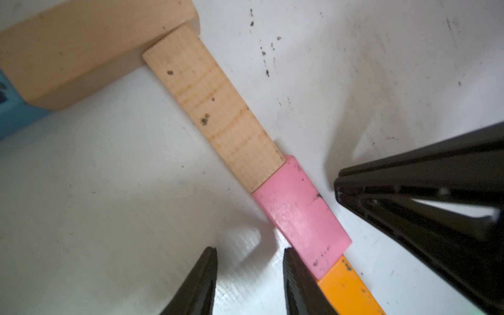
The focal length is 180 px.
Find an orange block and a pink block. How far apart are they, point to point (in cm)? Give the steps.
Orange block: pixel (347, 293), depth ≈ 10.3 cm
Pink block: pixel (287, 197), depth ≈ 9.0 cm
Offset in the image plane ≈ 6.8 cm
Depth offset = 10.3 - 9.0 = 1.3 cm
Total distance = sqrt(offset in the image plane^2 + depth offset^2) = sqrt(6.8^2 + 1.3^2) = 6.9 cm
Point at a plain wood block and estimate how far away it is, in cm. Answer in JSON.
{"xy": [69, 50], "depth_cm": 6.8}
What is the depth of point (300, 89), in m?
0.098
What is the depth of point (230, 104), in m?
0.083
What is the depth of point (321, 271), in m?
0.096
